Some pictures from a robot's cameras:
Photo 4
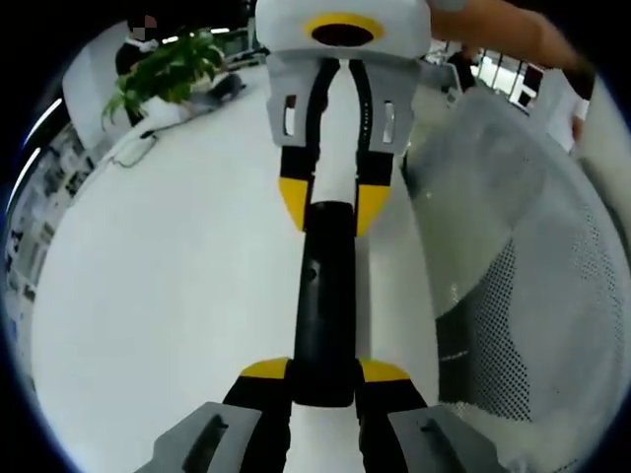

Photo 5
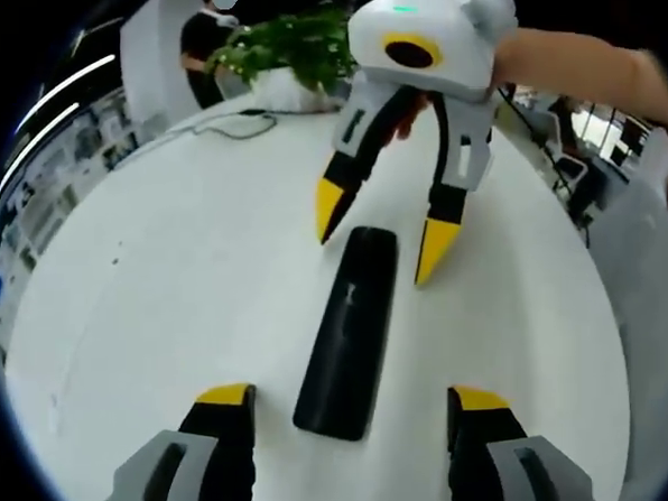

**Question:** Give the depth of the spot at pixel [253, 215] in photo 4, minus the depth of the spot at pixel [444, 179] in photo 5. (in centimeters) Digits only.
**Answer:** 8.1

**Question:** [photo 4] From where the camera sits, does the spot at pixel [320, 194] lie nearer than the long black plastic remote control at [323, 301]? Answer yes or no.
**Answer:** No

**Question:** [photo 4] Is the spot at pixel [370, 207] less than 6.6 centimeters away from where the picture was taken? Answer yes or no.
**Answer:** No

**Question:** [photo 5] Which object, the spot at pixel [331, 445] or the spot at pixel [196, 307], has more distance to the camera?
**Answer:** spot at pixel [196, 307]

